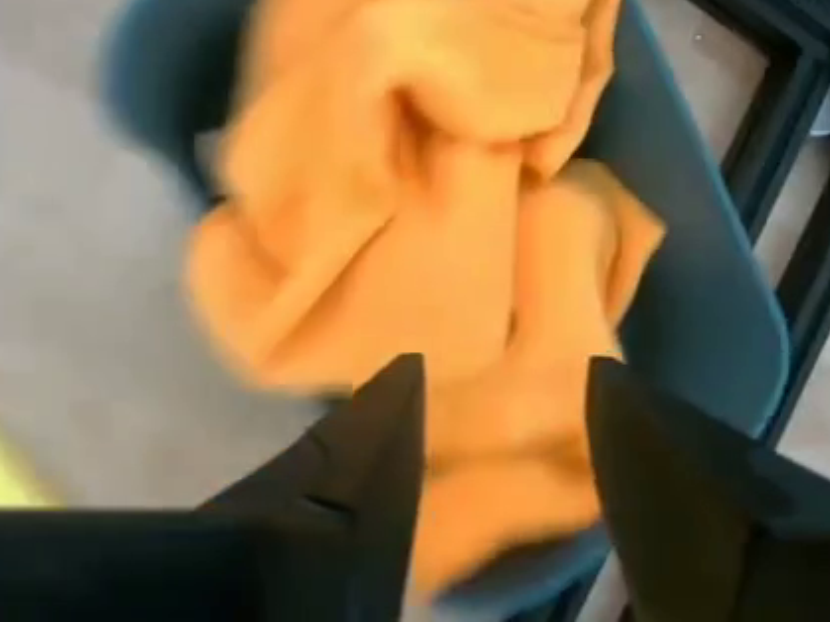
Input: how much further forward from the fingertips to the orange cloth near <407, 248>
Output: 7.4 cm.
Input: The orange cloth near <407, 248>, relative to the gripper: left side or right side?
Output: Left.
